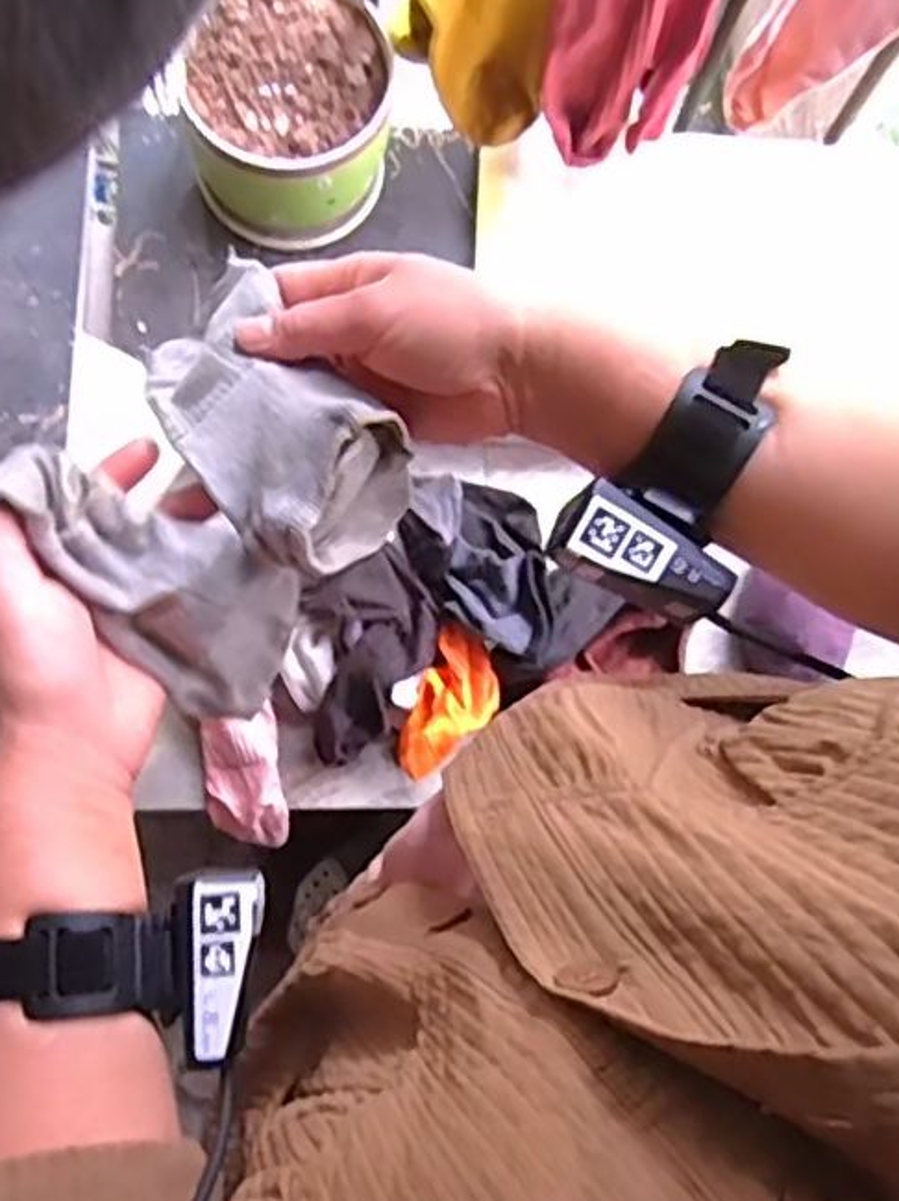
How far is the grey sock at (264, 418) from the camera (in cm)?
42.9
